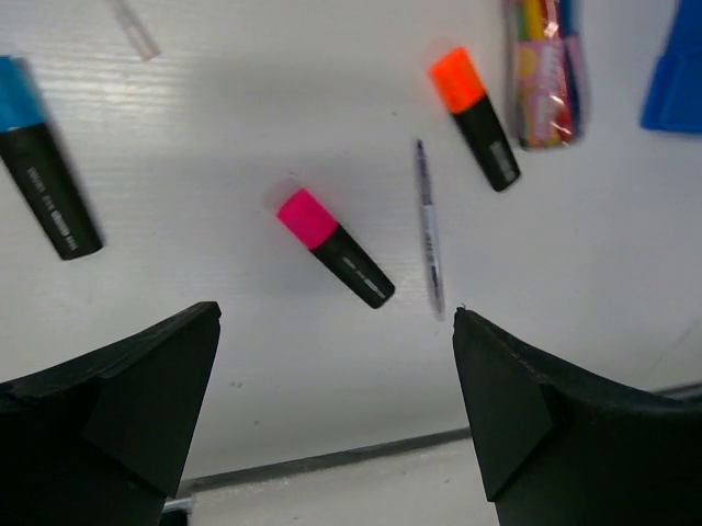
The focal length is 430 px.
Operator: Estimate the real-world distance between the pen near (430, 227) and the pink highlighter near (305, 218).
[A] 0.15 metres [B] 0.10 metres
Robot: [B]
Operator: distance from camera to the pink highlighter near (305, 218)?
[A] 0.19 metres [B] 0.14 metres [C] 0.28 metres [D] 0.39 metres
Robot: [C]
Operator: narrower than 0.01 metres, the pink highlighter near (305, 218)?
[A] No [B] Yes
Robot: [A]
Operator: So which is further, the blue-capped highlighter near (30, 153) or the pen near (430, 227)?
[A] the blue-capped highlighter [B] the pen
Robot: [B]
